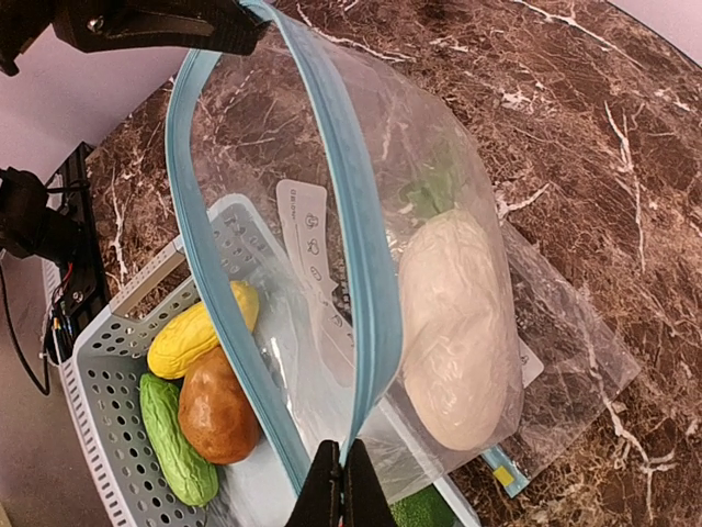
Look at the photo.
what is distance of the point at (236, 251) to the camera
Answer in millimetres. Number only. 285
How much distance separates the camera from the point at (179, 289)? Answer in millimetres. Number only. 283
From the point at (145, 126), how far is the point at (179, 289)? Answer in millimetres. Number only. 313
